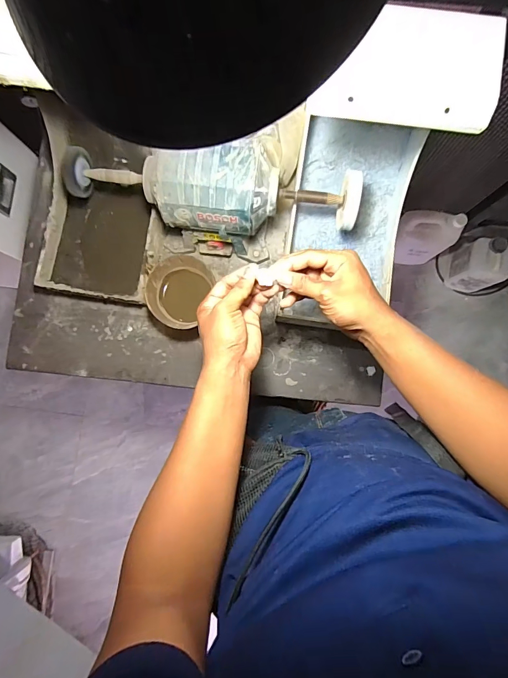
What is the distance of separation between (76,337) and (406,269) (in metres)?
1.18

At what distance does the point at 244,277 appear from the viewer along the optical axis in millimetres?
438

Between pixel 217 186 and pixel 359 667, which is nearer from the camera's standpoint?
pixel 359 667

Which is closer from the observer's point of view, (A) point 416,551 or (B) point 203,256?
(A) point 416,551

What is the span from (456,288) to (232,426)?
1304mm

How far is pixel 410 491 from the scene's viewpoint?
0.33 m

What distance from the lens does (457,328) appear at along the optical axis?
4.330 feet

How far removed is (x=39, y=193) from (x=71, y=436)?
0.96m

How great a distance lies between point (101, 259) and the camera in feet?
2.23

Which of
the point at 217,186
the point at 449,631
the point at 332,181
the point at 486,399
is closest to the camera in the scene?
the point at 449,631

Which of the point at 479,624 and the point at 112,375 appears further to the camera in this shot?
the point at 112,375

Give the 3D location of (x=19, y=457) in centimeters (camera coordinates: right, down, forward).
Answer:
(-88.5, 44.5, 138.1)

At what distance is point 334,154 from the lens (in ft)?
2.11

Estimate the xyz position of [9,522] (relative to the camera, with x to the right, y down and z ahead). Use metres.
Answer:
(-0.888, 0.665, 1.332)

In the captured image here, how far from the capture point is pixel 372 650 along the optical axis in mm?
219

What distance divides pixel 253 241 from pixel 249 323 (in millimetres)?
263

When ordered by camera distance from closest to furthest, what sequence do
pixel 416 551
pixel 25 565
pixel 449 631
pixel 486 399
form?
pixel 449 631
pixel 416 551
pixel 486 399
pixel 25 565

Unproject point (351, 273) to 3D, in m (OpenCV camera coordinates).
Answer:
(0.110, -0.074, 0.415)

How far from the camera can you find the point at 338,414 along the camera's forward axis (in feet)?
1.89

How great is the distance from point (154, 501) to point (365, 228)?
22.20 inches

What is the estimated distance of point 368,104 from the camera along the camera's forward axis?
38.0cm

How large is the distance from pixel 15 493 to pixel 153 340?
3.646 feet

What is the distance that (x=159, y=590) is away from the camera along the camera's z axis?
1.116ft
